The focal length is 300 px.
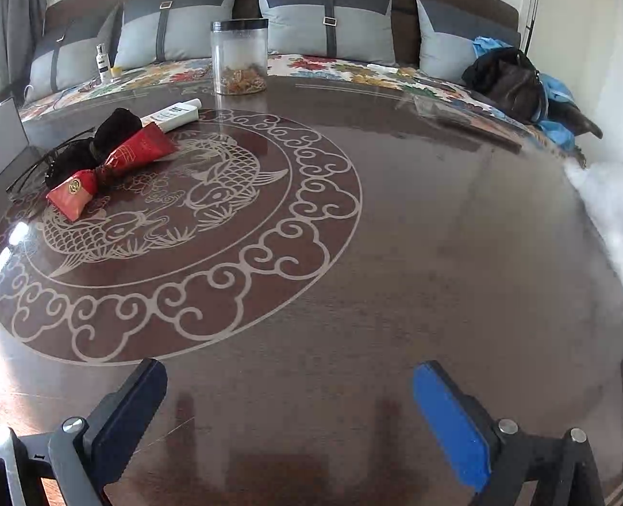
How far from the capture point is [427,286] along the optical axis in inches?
6.65

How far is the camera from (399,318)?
0.15m

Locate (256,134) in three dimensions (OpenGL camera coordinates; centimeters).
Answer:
(-5.4, 12.2, -28.3)

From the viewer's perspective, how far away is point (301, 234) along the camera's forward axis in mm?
188

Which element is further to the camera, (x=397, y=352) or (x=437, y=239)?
(x=437, y=239)

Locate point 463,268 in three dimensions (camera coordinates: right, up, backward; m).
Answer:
(0.104, -0.009, -0.183)

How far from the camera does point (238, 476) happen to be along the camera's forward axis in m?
0.09

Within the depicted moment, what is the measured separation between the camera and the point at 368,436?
109 mm

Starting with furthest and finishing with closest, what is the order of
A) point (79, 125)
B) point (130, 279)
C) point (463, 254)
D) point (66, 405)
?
point (79, 125), point (463, 254), point (130, 279), point (66, 405)

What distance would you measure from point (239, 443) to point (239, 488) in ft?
0.07

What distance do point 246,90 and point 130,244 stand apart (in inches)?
12.47

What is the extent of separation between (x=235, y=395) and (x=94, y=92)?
1137mm

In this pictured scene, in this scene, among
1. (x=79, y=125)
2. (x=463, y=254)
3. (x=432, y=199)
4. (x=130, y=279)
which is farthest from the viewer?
(x=79, y=125)

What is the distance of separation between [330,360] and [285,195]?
126 millimetres

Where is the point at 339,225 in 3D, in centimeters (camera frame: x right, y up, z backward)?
(1.9, 1.8, -19.7)

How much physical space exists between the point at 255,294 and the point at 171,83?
0.50m

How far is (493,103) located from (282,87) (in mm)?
883

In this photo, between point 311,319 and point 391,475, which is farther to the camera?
point 311,319

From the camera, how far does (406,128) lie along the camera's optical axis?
33.9 centimetres

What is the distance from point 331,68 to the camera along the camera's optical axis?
83.3cm

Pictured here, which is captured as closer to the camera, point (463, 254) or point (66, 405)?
point (66, 405)

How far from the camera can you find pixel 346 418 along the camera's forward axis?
4.49 inches

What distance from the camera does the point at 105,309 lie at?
136 millimetres
